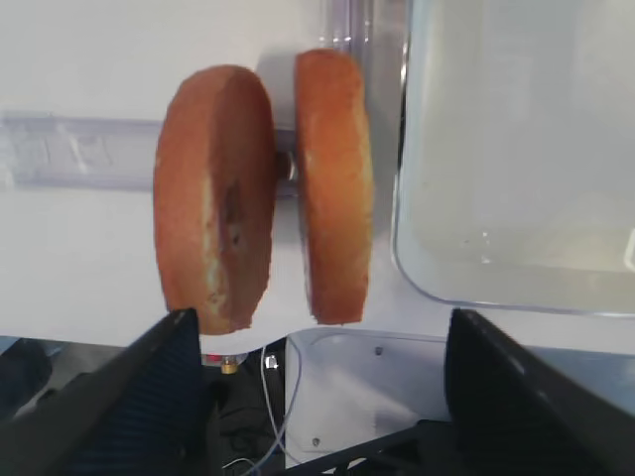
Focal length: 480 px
Input: Estimate the camera's range to pixel (x=579, y=272). Use mm.
Output: Close to 227 mm.
Input: Estimate the camera's range to pixel (x=126, y=103). Use mm.
Output: Close to 222 mm.
Input: Estimate the camera's range to pixel (x=266, y=365). Use mm.
Output: Close to 1095 mm.
Input: Estimate the camera's range to pixel (x=245, y=459). Use mm.
Output: Close to 1268 mm.
